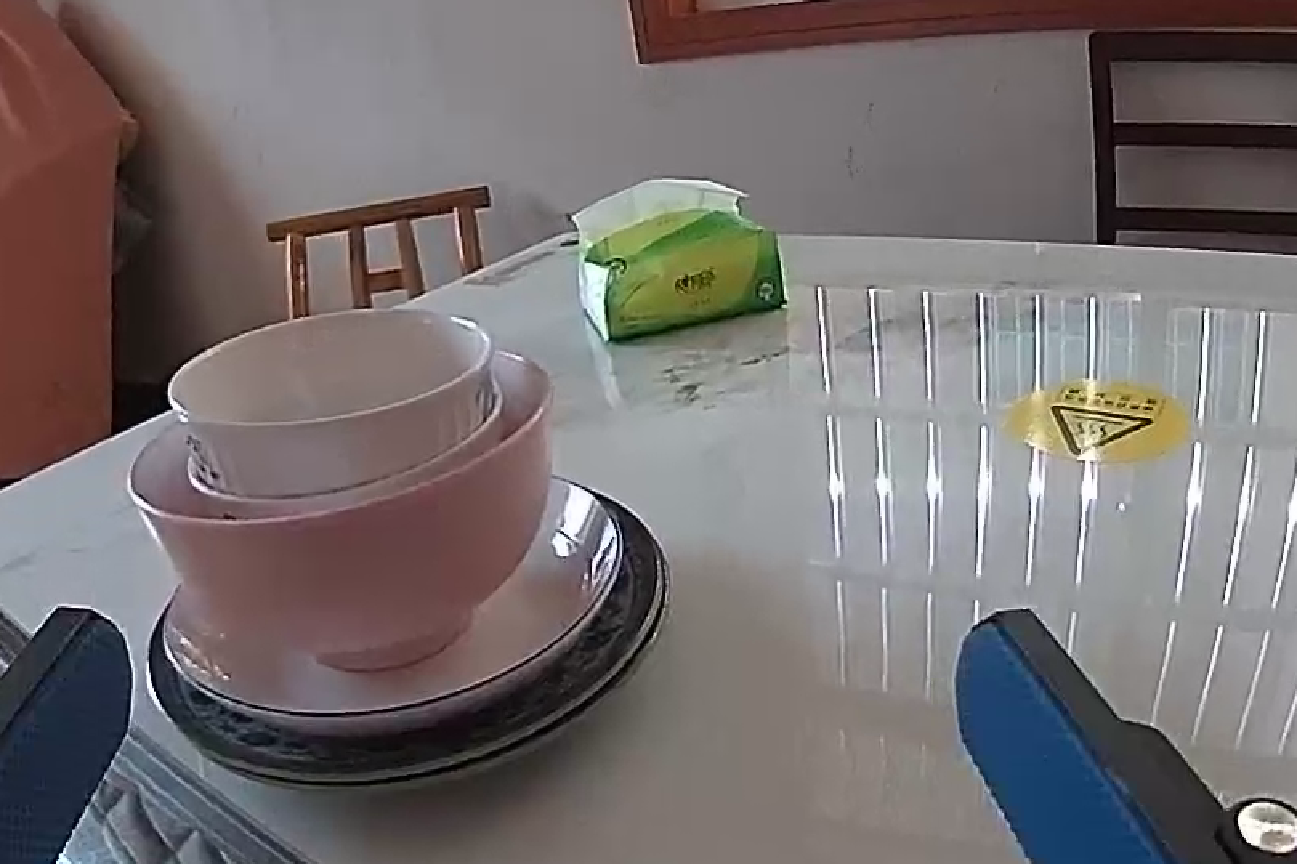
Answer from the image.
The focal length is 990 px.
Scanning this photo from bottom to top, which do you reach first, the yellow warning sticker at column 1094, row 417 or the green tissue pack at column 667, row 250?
the yellow warning sticker
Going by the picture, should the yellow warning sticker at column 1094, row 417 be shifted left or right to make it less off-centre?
left
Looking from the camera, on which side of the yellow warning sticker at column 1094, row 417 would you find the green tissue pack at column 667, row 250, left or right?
left
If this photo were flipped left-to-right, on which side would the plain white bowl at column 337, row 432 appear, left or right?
right
